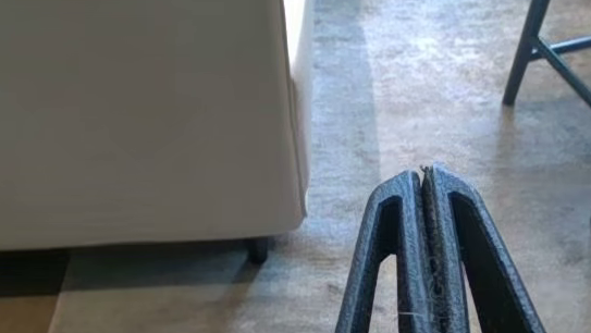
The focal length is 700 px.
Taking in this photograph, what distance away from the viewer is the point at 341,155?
55.71 inches

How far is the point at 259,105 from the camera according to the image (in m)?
0.920

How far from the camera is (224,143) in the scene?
3.174 feet

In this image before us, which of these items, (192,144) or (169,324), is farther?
(169,324)

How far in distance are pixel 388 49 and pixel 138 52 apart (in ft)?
2.922

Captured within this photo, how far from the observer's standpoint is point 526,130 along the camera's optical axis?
1421mm

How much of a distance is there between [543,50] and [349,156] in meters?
0.427

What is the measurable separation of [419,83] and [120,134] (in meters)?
0.797

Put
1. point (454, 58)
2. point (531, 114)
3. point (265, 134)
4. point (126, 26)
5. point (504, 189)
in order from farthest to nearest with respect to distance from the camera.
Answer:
point (454, 58) → point (531, 114) → point (504, 189) → point (265, 134) → point (126, 26)

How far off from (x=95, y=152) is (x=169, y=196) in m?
0.121

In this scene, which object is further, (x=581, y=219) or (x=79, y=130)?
(x=581, y=219)

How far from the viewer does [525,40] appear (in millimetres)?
1365

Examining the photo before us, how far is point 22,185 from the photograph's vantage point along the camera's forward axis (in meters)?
1.030

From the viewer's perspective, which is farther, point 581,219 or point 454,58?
point 454,58

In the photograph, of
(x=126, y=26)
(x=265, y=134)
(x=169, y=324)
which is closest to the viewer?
(x=126, y=26)

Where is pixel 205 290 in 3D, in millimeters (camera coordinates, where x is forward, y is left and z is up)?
(1211, 153, -214)

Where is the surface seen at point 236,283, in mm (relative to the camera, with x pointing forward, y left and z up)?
(1216, 100, -204)

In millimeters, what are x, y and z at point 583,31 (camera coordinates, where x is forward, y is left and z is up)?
(1647, -692, 325)

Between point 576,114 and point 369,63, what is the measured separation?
475 mm

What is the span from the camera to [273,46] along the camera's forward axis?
0.865 m

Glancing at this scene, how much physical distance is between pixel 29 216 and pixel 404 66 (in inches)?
34.57

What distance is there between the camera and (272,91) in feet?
2.970

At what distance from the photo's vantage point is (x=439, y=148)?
140.5 centimetres
